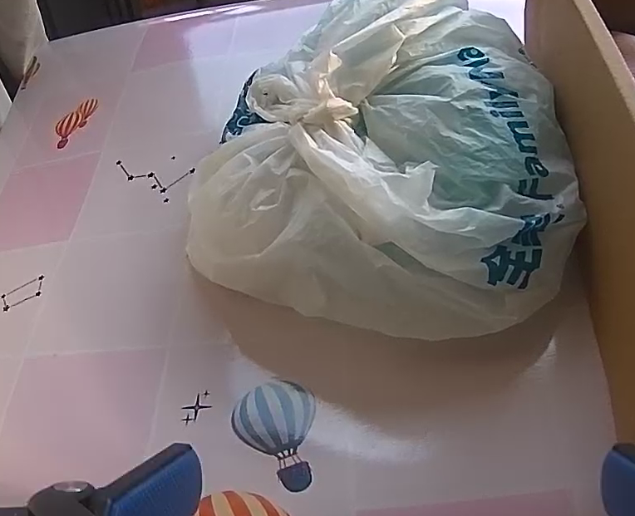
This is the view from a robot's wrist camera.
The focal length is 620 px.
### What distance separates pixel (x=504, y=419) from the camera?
0.267 metres

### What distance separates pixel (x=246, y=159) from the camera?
0.321 metres

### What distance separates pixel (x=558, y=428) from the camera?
0.258 metres

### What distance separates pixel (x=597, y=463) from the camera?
0.243 metres

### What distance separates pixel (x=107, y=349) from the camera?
0.335 metres

